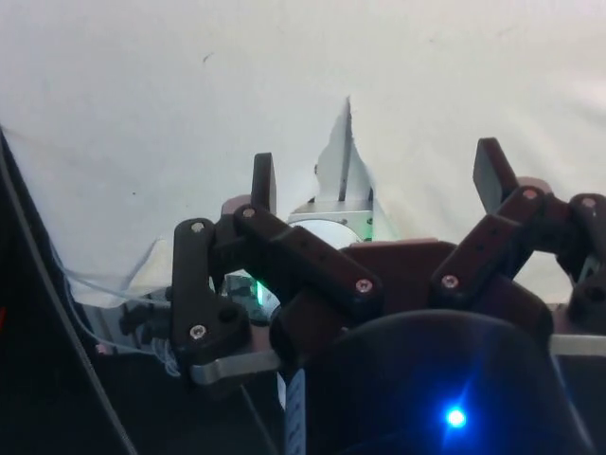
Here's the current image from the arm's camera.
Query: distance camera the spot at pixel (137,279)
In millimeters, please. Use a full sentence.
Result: The depth of the spot at pixel (137,279) is 817 millimeters.
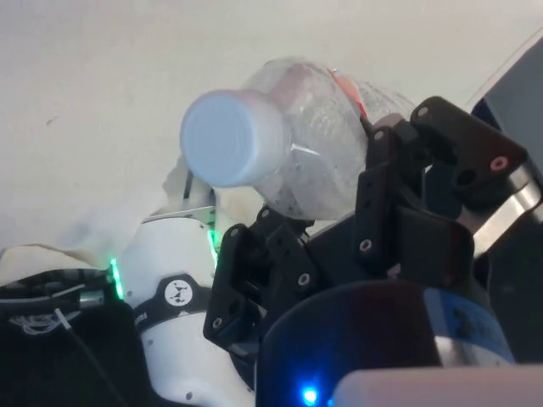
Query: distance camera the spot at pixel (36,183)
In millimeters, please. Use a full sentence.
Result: The depth of the spot at pixel (36,183) is 600 millimeters.
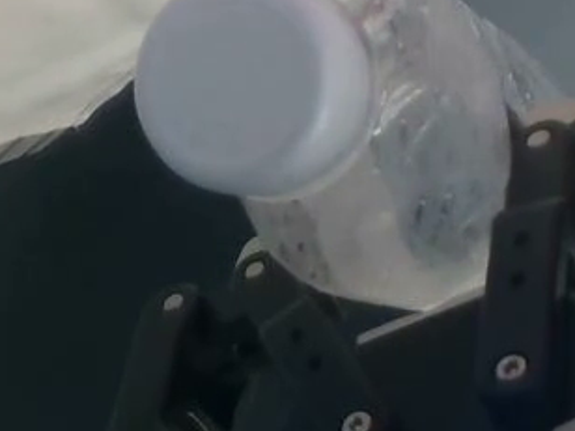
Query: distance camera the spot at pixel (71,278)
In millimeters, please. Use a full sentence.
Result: The depth of the spot at pixel (71,278) is 1067 millimeters.
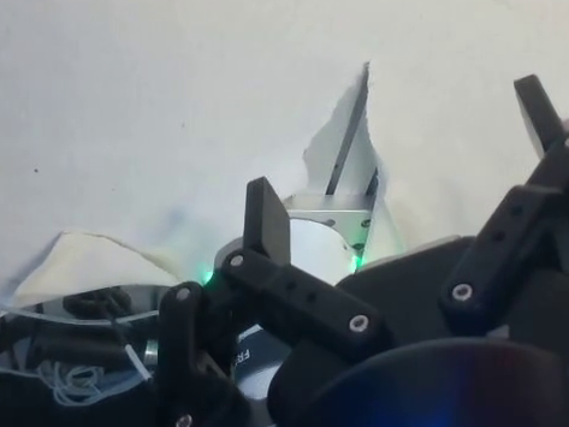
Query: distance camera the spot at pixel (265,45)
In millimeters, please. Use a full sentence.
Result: The depth of the spot at pixel (265,45) is 547 millimeters.
